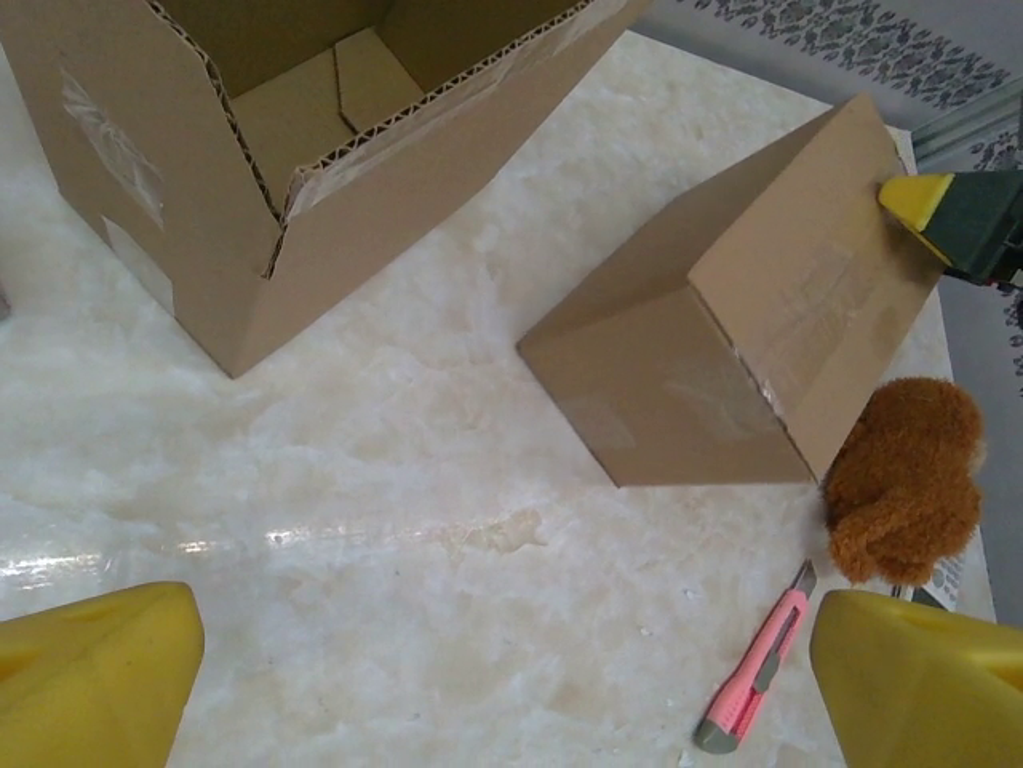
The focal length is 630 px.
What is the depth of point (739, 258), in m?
0.315
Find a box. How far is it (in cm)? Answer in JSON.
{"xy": [723, 351], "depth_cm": 30.6}
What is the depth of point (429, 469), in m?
0.401
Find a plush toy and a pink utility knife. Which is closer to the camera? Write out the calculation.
Plush toy: at (900, 492), depth ~ 51.5 cm
Pink utility knife: at (732, 711), depth ~ 46.7 cm
Depths: 46.7 < 51.5
Answer: pink utility knife
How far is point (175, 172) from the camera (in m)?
0.194
